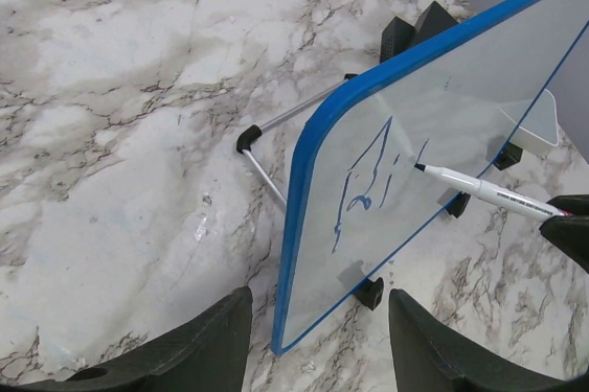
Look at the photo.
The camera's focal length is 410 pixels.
the whiteboard at 431,106 lateral offset from jaws	4 cm to the right.
finger-to-marker at 482,189 gap	11 cm.
TCP approach distance the whiteboard at 431,106	7 cm.
